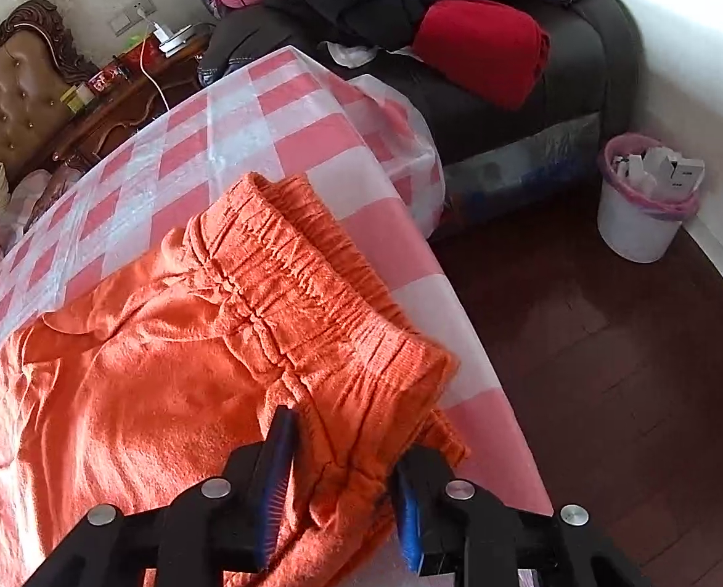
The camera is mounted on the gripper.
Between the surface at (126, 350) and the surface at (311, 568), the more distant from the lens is the surface at (126, 350).
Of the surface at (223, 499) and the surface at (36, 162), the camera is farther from the surface at (36, 162).
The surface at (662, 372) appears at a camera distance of 23.5 in.
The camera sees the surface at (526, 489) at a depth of 4.1 in.
